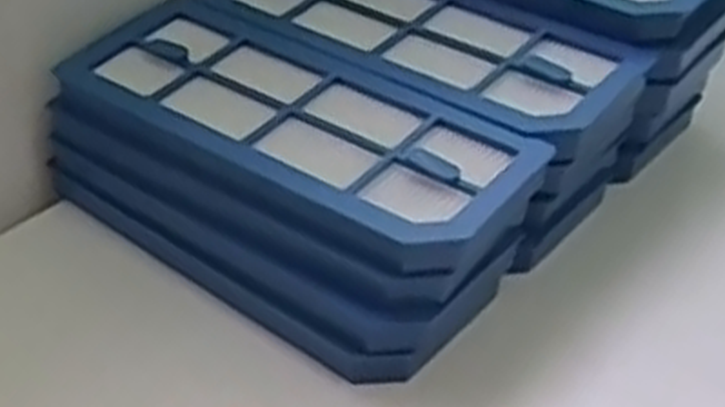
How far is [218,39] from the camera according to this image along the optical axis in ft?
1.739

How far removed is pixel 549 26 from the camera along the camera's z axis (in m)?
0.537

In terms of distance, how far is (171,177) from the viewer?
480mm

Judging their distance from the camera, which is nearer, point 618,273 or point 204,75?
point 204,75

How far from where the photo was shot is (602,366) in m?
0.741

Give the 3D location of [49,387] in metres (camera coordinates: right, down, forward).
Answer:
(-0.182, 0.108, 0.642)

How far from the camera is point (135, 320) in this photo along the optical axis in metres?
0.651

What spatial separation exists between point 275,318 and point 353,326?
39 millimetres

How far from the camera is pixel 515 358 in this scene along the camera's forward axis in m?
0.739

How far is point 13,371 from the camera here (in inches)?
25.02

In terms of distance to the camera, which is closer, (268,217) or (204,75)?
(268,217)

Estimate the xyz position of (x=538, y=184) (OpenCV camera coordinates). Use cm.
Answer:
(7.4, -0.8, 48.5)

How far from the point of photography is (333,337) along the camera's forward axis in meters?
0.457

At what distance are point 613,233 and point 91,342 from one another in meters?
0.317

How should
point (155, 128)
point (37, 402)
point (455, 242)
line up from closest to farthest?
point (455, 242), point (155, 128), point (37, 402)

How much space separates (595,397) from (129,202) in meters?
0.375

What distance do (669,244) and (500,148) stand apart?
258 mm

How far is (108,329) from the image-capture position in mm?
648

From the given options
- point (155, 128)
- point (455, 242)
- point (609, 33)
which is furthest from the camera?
point (609, 33)

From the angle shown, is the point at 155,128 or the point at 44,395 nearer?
the point at 155,128

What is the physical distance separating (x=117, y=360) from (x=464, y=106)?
28.3 cm

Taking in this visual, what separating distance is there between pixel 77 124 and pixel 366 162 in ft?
0.449

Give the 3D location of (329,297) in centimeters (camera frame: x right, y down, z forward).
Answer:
(-1.3, 3.7, 45.2)
